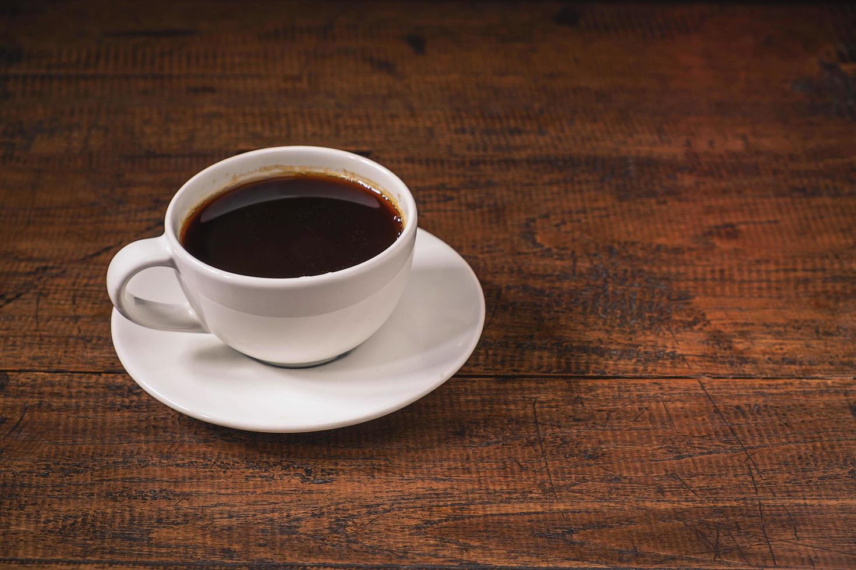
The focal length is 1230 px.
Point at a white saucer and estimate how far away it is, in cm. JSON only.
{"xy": [319, 389], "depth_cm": 48.1}
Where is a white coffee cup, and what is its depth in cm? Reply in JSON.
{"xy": [266, 300], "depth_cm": 45.6}
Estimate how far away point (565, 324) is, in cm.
55.5
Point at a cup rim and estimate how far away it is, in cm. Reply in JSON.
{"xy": [306, 278], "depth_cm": 45.3}
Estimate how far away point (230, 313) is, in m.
0.466
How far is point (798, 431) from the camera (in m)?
0.505
